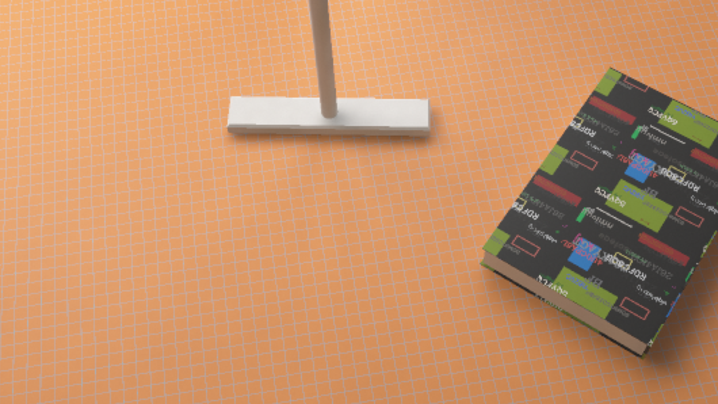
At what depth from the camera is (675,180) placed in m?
0.76

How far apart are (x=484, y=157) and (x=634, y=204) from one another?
4.85 inches

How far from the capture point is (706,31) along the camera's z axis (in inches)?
33.84

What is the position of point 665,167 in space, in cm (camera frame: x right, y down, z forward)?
(23.0, -2.6, 76.4)

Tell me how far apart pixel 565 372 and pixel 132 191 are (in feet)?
1.16

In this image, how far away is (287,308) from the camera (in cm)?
74.6

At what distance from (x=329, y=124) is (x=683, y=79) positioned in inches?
11.57

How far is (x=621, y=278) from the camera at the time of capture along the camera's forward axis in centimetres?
72.0

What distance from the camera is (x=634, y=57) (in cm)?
84.8

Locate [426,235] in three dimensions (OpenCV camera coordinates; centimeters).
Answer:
(5.0, 2.5, 77.2)

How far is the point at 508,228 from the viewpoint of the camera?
0.74m

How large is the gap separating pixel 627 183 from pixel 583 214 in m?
0.04

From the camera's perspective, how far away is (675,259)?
0.73 metres

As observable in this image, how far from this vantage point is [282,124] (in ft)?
2.66

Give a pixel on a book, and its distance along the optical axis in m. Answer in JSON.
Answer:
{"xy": [622, 210], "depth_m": 0.747}
